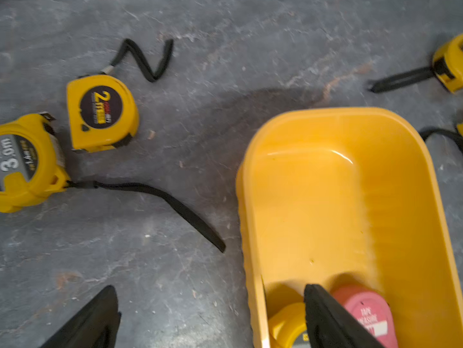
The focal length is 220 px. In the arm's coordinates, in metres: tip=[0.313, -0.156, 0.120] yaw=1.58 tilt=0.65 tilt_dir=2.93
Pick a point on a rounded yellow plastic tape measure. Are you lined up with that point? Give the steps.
Rounded yellow plastic tape measure: pixel (16, 173)
Spot straight below the gripper: (190, 255)
Gap right in the image: about -0.130 m
Gap up in the image: about 0.063 m
Image right, in the arm's axes = (cos(yaw), sin(yaw)) = (cos(1.58), sin(1.58)) = (-0.009, 1.000)
Image up, in the arm's axes = (-sin(yaw), cos(yaw)) = (-1.000, -0.009)
Move = gap right * image right + gap up * image up = -0.130 * (-0.009, 1.000) + 0.063 * (-1.000, -0.009) = (-0.062, -0.131) m
Target = tip + move = (0.313, -0.156) + (-0.062, -0.131) = (0.251, -0.287) m
Length of the move = sqrt((-0.062)^2 + (-0.131)^2) = 0.145 m
Lined up (within 0.02 m)? 0.145 >= 0.02, so no
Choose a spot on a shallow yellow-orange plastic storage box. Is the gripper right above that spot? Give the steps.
Shallow yellow-orange plastic storage box: pixel (341, 209)
Spot straight below the gripper: (190, 255)
Gap right in the image: about 0.156 m
Gap up in the image: about 0.039 m
Image right, in the arm's axes = (cos(yaw), sin(yaw)) = (cos(1.58), sin(1.58)) = (-0.009, 1.000)
Image up, in the arm's axes = (-sin(yaw), cos(yaw)) = (-1.000, -0.009)
Move = gap right * image right + gap up * image up = 0.156 * (-0.009, 1.000) + 0.039 * (-1.000, -0.009) = (-0.040, 0.156) m
Target = tip + move = (0.313, -0.156) + (-0.040, 0.156) = (0.273, 0.000) m
Length of the move = sqrt((-0.040)^2 + 0.156^2) = 0.161 m
Lined up (within 0.02 m)? 0.161 >= 0.02, so no
